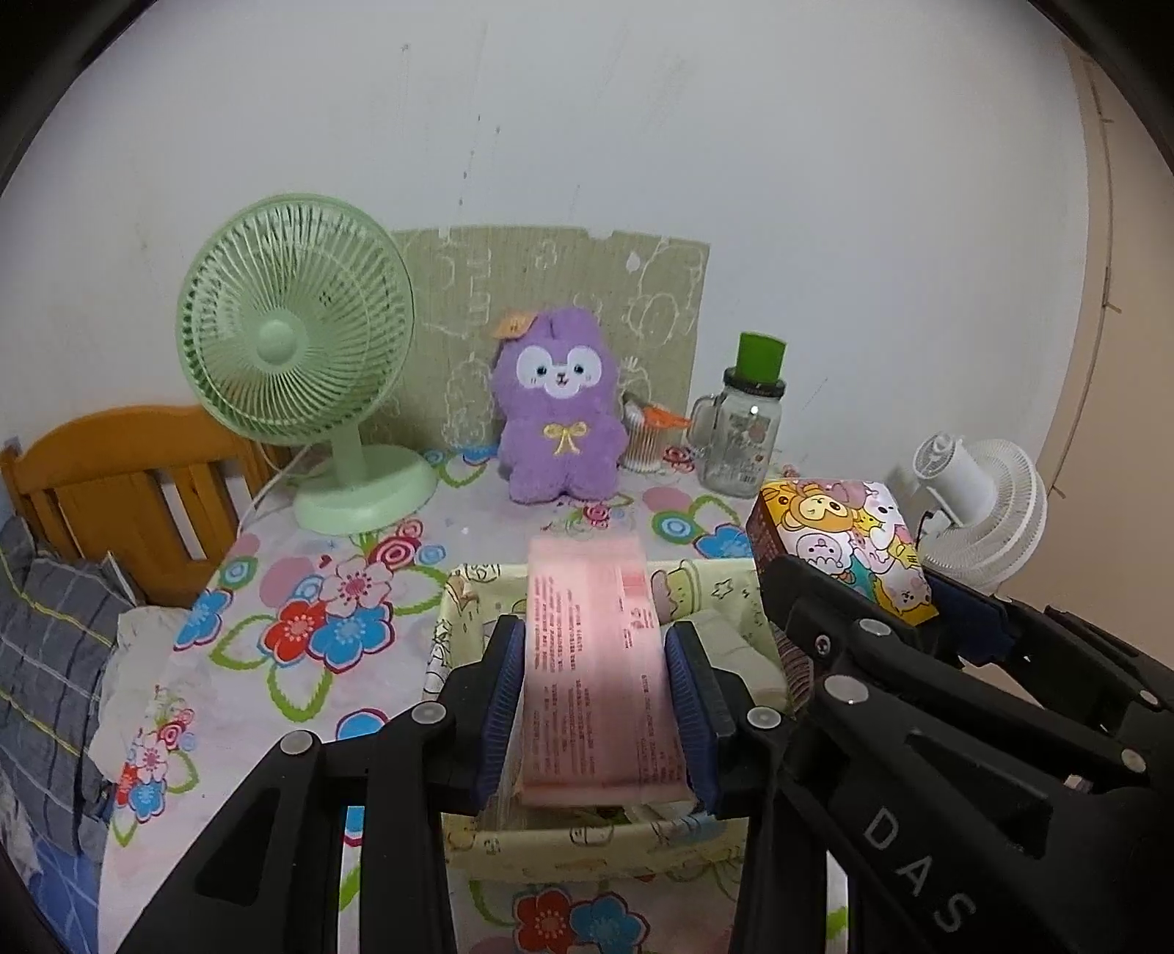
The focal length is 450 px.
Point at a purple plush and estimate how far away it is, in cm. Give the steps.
Pixel: (564, 439)
Edge pixels: (504, 412), (614, 400)
Span in the image = sqrt((614 - 504)**2 + (412 - 400)**2) = 111 px
Real span ~ 12.0 cm
Distance from the camera = focal length * real span / span in the image = 450 * 12.0 / 111 = 48.6 cm
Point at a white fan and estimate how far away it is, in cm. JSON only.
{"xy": [972, 475], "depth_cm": 54.2}
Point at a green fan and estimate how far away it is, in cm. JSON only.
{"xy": [295, 303], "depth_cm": 25.4}
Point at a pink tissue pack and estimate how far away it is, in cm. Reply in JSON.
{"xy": [601, 740], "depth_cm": 10.2}
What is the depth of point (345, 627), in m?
0.317
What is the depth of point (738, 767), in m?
0.068
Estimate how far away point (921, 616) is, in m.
0.103
